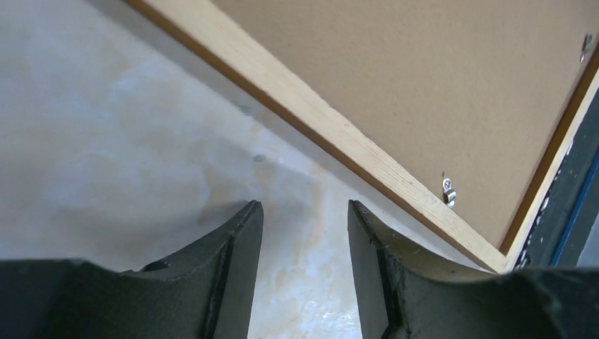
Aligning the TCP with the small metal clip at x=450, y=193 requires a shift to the right.
